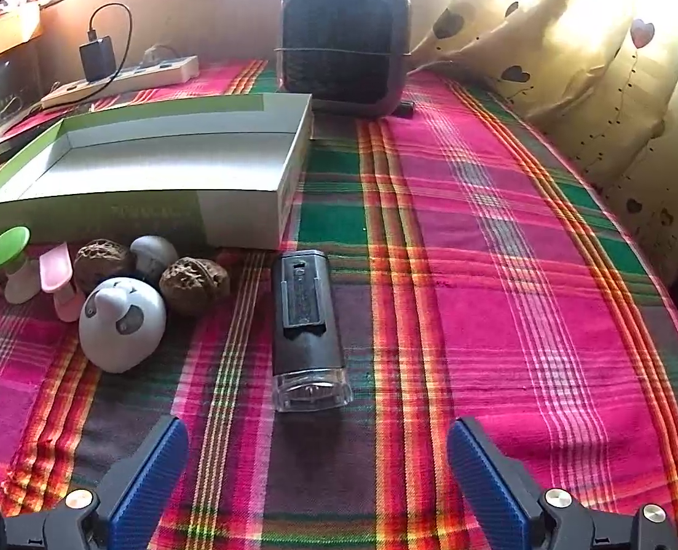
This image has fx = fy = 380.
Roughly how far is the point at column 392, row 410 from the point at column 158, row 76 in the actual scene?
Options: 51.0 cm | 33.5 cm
51.0 cm
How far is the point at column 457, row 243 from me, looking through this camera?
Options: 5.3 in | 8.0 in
8.0 in
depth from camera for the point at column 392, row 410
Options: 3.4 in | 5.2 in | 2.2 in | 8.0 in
5.2 in
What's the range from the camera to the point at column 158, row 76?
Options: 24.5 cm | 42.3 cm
42.3 cm
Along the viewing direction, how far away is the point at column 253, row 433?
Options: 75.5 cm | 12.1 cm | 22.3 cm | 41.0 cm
12.1 cm
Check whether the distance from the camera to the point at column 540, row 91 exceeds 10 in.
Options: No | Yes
Yes
